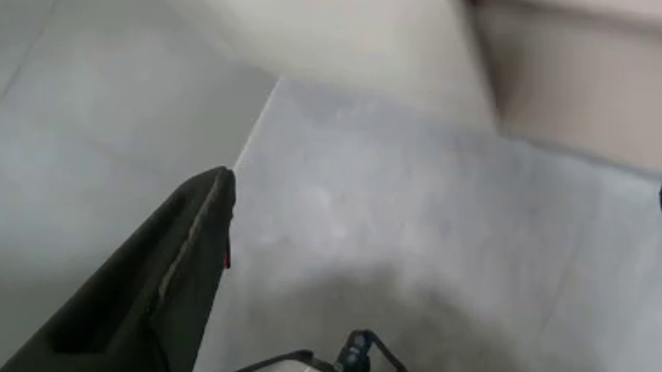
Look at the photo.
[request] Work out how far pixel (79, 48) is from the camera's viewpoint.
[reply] Maybe 67.1 centimeters.
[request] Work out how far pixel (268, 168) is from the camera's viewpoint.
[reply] Maybe 93.0 centimeters.
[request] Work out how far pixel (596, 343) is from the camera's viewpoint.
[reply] Maybe 64.9 centimeters.
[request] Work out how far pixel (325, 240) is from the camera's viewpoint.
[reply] Maybe 85.3 centimeters.
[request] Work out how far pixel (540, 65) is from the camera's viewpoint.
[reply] Maybe 65.9 centimeters.
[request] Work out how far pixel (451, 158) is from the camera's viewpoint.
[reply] Maybe 79.9 centimeters.
